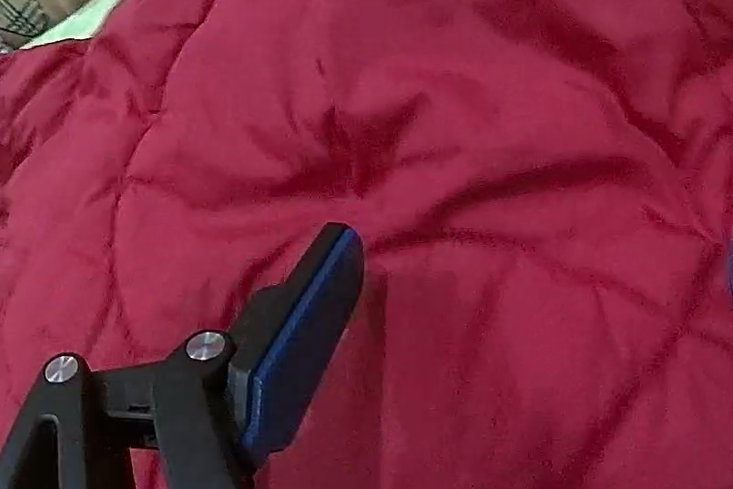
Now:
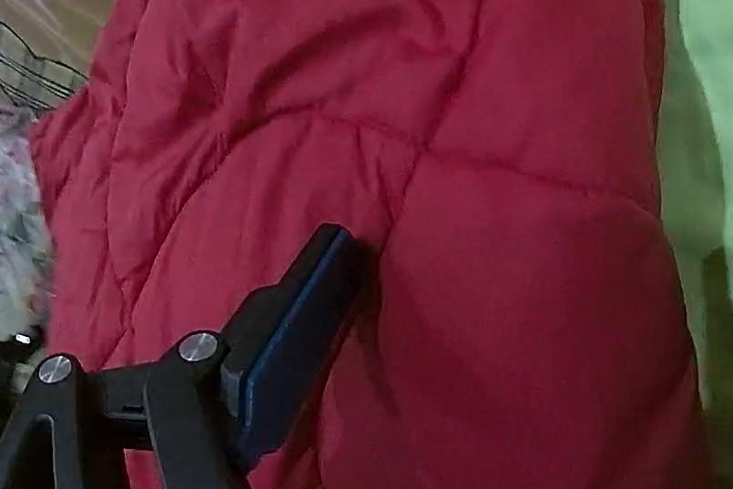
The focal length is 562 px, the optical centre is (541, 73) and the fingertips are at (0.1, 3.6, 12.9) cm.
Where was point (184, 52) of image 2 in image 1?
[302, 107]
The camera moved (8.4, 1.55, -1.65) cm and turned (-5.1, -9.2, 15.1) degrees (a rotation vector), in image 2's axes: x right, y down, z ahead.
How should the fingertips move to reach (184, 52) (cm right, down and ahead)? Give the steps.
In image 1: (302, 107)
Lens distortion: too large to triangulate
Depth by eye: about 15.7 cm
Right of the camera: about -11.7 cm
Down from the camera: about -0.7 cm
Offset = (right, down, depth) - fingertips = (-11.7, -0.7, 15.7) - (0.1, 3.6, 12.9) = (-11.8, -4.3, 2.8) cm
Would the fingertips close on that exact spot? no
